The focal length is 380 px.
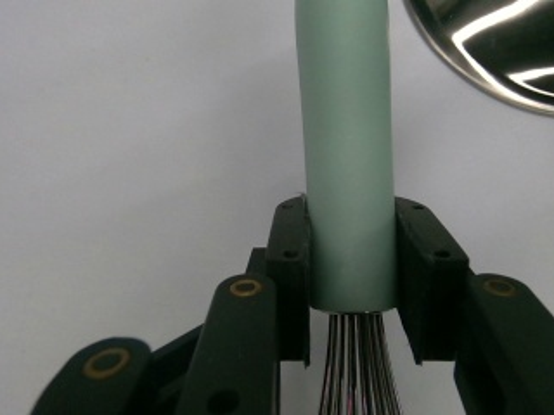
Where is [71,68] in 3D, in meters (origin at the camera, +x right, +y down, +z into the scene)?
(-0.084, -0.057, 0.161)

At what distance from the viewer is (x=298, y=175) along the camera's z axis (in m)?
0.15

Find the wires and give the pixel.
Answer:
[357, 363]

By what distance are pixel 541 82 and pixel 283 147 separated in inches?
4.73

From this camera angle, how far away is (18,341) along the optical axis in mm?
136

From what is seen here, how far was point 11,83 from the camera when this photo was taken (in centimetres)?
15.9

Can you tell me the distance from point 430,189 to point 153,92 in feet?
0.40

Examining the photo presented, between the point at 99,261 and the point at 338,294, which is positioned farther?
the point at 99,261

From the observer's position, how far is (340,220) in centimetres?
8.7

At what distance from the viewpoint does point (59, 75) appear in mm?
160

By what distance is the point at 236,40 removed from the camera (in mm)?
165

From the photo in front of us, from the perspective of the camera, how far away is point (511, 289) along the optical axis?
68 mm

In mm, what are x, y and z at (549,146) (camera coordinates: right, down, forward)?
(120, -27, 154)

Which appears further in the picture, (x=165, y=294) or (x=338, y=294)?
(x=165, y=294)

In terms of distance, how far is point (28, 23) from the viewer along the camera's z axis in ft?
0.54

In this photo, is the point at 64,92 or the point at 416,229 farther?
the point at 64,92

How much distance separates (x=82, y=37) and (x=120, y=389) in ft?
0.52

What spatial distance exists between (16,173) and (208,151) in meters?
0.07
